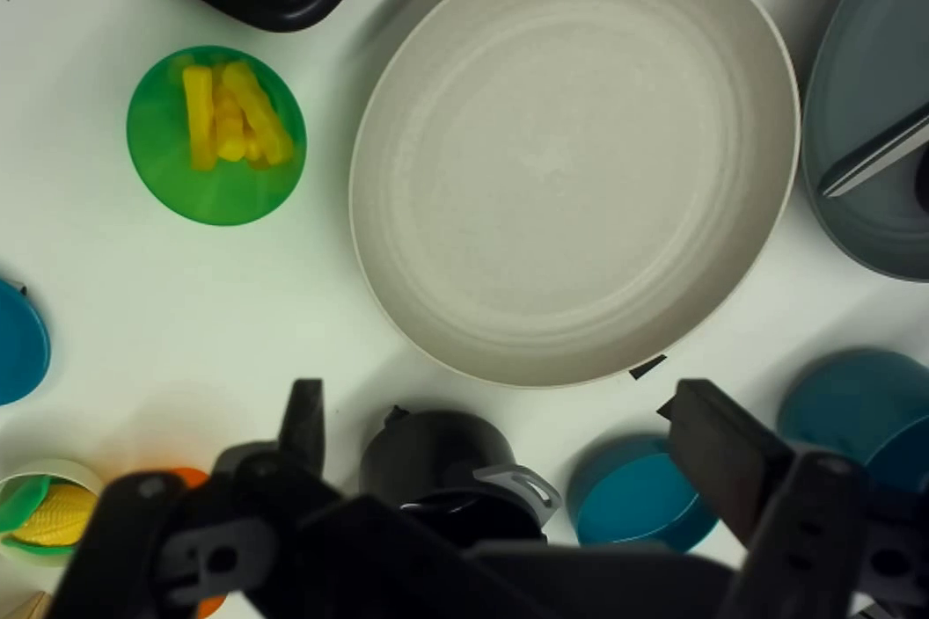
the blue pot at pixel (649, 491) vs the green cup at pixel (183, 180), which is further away the blue pot
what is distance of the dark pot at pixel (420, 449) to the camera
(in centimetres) about 39.3cm
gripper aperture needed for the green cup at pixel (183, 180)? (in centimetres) about 8.0cm
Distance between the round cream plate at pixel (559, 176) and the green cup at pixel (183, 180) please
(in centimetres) about 21.4cm
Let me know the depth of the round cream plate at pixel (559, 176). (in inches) about 14.9in
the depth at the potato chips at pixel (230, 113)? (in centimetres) about 31.0cm
